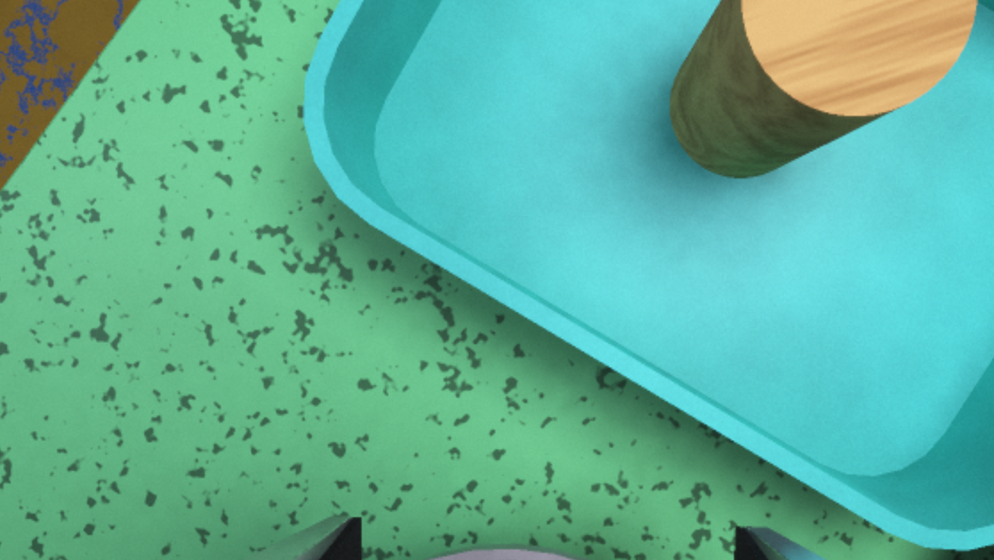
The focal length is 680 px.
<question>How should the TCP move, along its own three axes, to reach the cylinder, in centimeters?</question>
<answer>Should be 5.0 centimeters to the right, 10.6 centimeters up and 1.9 centimeters back.</answer>
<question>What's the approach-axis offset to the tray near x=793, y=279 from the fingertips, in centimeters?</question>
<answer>5.5 centimeters in the pointing direction.</answer>
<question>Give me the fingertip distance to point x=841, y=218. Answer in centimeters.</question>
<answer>About 12.8 centimeters.</answer>
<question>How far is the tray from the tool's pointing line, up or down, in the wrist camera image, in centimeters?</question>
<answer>Nudge it 6.0 centimeters up.</answer>
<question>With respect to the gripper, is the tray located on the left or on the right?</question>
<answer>My answer: right.</answer>
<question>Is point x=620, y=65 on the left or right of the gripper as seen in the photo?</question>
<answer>Right, judging by the image.</answer>
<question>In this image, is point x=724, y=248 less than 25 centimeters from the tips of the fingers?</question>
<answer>Yep</answer>
